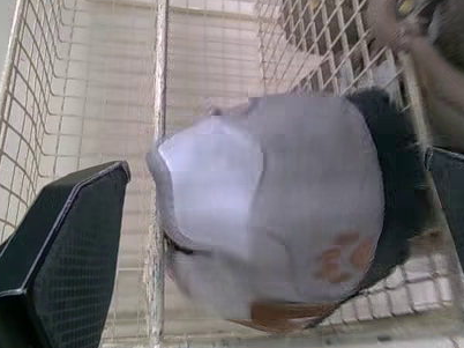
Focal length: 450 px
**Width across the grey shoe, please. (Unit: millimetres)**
65 mm.

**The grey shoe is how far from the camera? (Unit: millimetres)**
96 mm.

